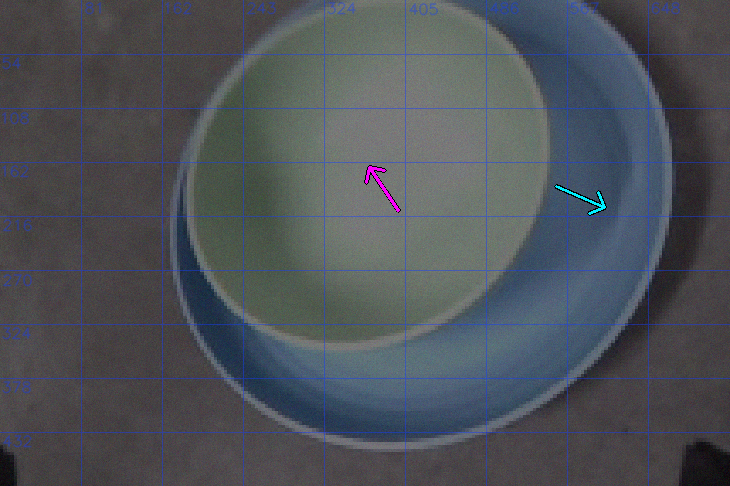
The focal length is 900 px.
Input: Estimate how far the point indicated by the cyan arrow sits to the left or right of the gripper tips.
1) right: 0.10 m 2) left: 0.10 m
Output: 1
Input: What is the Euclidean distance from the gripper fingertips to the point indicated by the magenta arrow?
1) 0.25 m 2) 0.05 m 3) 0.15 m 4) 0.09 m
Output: 1
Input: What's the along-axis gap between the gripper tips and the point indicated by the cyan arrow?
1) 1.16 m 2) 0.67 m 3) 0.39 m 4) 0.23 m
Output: 4
